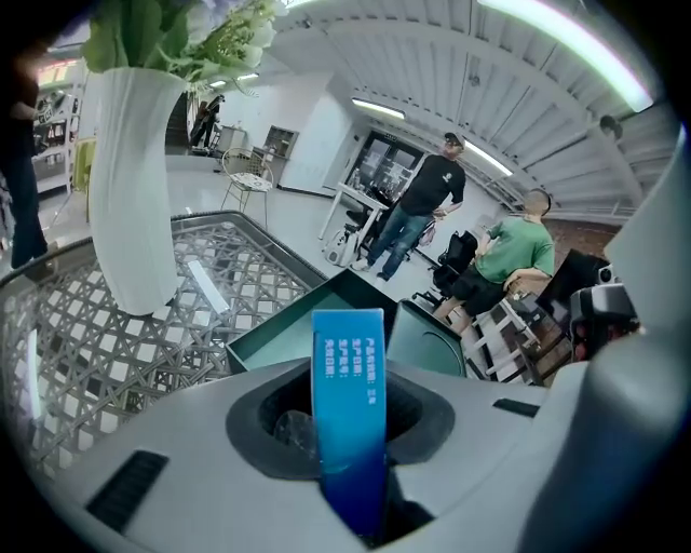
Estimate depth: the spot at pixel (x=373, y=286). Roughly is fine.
0.3 metres.
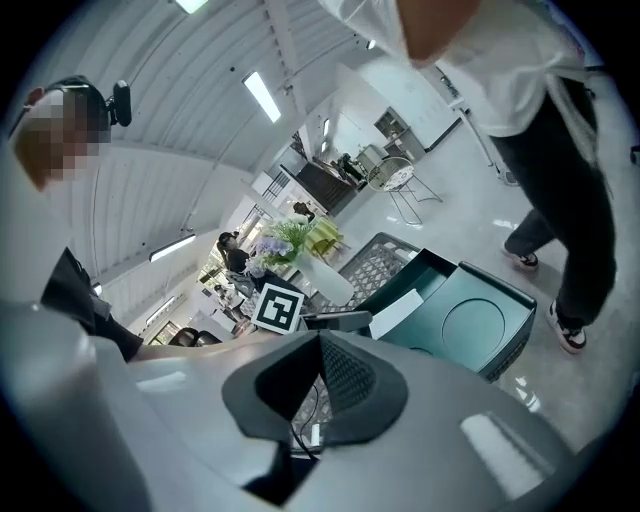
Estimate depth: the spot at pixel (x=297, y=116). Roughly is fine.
2.9 metres.
